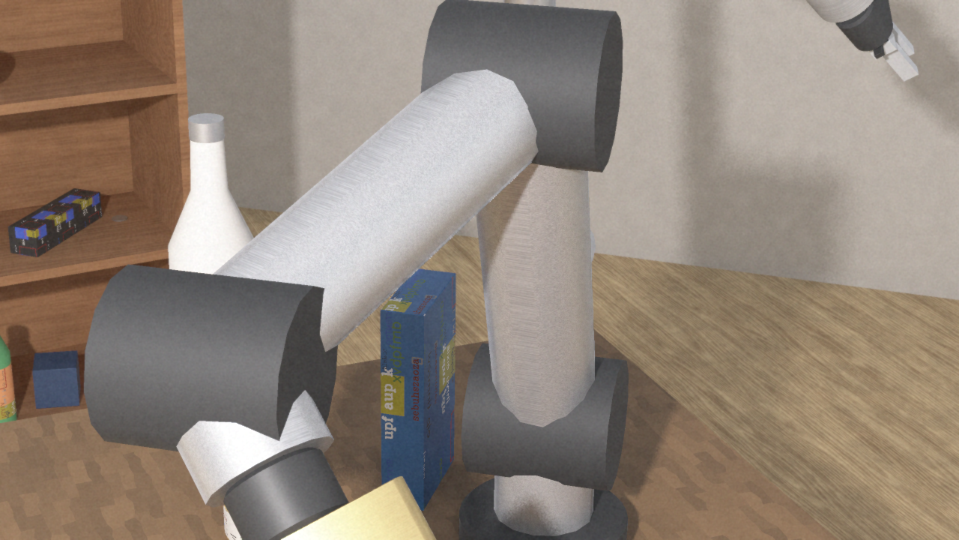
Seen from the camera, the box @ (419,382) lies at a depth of 137 centimetres.
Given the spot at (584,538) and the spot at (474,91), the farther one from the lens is the spot at (584,538).
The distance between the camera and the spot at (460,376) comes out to 165 centimetres.
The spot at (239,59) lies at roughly 389 centimetres from the camera.
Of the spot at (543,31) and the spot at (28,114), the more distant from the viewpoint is the spot at (28,114).
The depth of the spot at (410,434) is 139 centimetres.
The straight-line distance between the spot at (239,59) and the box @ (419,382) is 264 centimetres.
